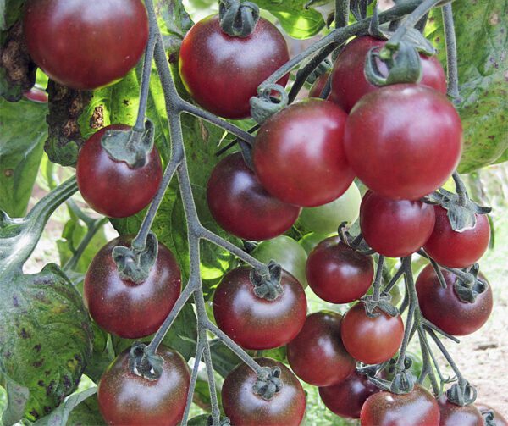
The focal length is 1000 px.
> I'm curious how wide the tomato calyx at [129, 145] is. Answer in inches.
0.6
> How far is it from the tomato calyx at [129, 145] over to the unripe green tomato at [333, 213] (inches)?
6.0
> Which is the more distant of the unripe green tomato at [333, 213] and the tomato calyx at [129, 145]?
unripe green tomato
